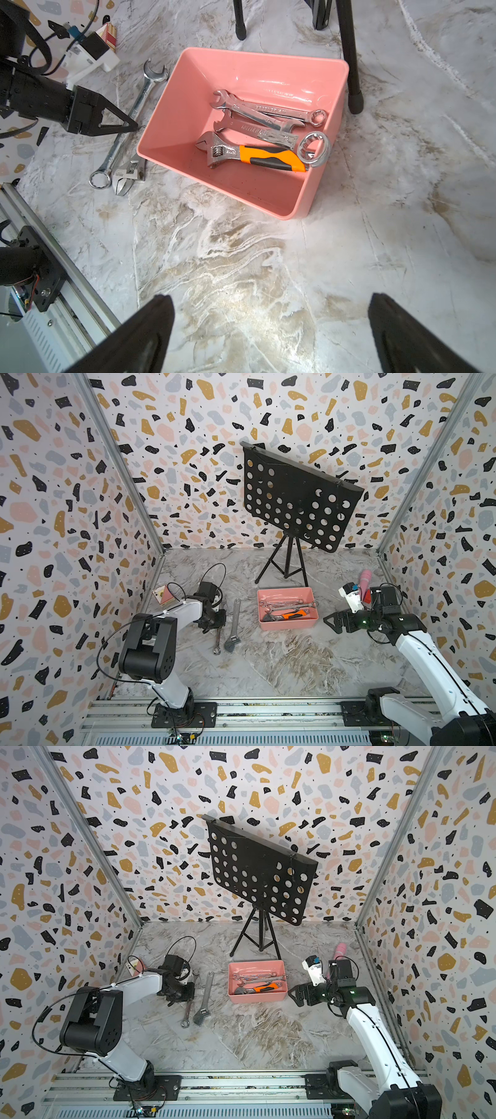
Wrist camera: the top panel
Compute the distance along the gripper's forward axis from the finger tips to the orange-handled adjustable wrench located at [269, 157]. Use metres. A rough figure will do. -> 0.20 metres
